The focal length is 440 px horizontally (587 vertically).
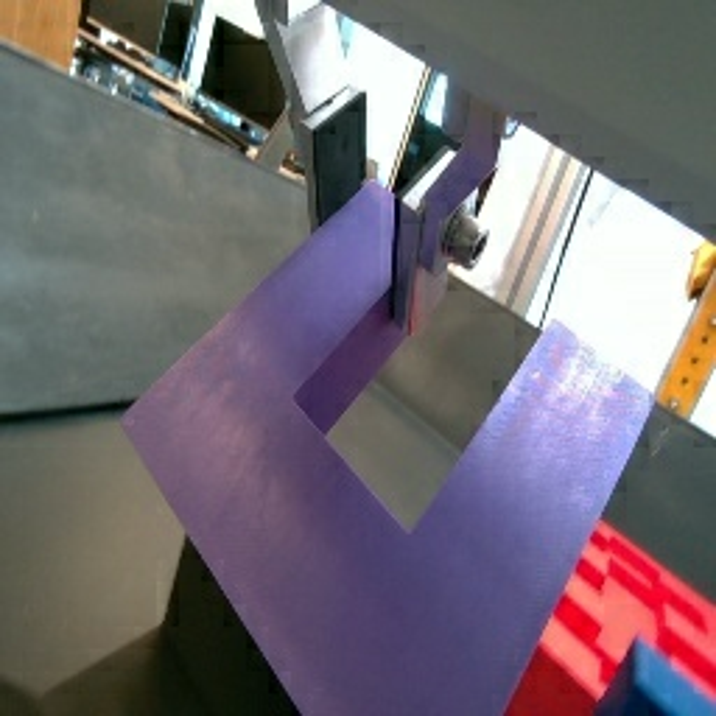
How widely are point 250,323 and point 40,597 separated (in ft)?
0.439

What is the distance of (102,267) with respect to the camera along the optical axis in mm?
326

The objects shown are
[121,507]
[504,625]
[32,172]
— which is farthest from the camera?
[32,172]

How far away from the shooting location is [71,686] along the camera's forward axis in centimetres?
16.5

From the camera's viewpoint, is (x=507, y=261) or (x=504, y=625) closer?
(x=504, y=625)

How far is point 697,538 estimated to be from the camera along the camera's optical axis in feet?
1.439

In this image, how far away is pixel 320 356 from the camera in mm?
170

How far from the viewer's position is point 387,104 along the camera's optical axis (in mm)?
2736

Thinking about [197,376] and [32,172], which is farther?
[32,172]

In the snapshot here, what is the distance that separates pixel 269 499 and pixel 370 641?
47mm

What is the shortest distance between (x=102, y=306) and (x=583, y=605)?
364 mm

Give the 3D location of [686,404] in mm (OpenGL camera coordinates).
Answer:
(406, -42, -521)

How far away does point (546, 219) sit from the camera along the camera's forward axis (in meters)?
0.614

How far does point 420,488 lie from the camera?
0.434 metres

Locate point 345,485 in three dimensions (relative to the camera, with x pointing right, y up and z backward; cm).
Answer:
(-0.2, -3.2, -14.8)

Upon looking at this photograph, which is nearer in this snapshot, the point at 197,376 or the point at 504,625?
the point at 504,625

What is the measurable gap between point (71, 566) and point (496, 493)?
0.200m

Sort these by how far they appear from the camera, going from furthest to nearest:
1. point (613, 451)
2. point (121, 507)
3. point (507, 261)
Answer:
1. point (507, 261)
2. point (121, 507)
3. point (613, 451)

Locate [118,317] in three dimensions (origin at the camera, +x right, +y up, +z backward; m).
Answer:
(-0.174, 0.023, -0.327)

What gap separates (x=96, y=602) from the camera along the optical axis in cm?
20.2

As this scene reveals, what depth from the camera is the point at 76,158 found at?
1.092 ft

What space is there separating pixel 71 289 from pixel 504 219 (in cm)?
56.1

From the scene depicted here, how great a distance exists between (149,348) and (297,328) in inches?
8.46
